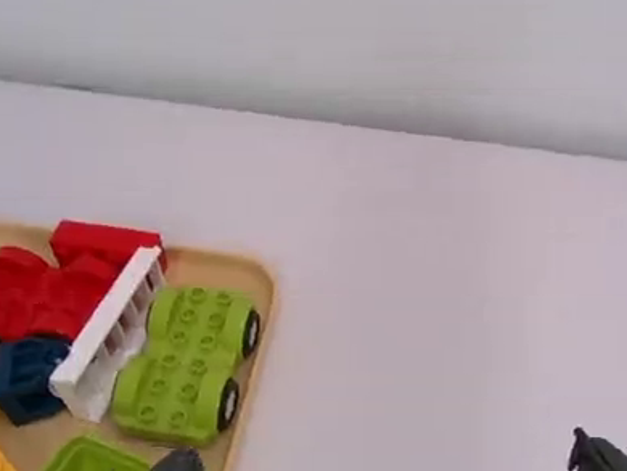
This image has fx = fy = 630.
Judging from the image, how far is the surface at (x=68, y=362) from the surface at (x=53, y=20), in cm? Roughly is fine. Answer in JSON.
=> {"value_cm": 35}
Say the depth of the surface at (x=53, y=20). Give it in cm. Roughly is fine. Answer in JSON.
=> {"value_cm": 56}
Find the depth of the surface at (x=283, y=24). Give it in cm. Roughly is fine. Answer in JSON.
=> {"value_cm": 52}
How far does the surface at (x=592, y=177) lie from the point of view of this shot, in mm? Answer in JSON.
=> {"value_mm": 504}
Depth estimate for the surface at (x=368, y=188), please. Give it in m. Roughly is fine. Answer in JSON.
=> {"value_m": 0.49}
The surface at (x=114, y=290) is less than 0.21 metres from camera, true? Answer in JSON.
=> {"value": false}
